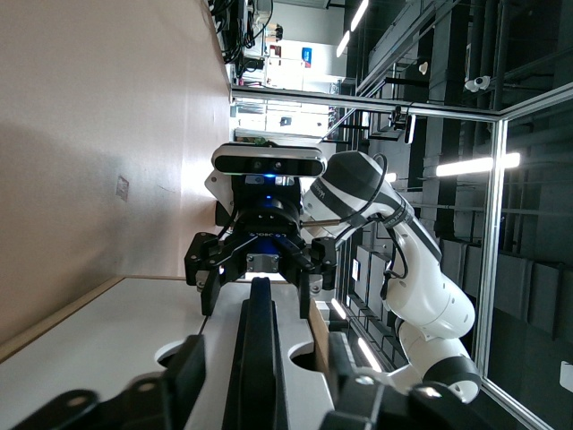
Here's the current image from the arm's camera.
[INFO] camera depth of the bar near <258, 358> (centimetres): 15.0
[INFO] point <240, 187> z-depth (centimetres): 33.6
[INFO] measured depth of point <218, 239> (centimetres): 32.5
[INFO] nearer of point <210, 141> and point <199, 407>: point <199, 407>
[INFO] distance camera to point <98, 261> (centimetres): 33.4
